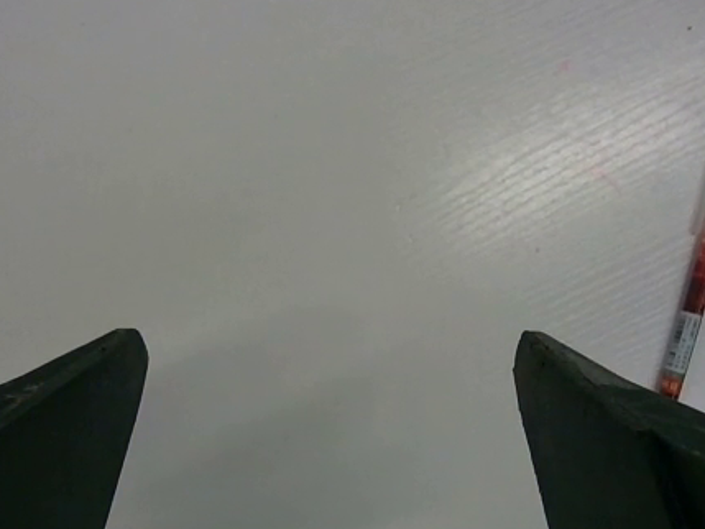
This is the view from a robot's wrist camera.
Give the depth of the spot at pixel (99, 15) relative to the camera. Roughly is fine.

336 mm

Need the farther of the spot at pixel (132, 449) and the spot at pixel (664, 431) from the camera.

the spot at pixel (132, 449)

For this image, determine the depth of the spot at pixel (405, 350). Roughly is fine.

323 mm

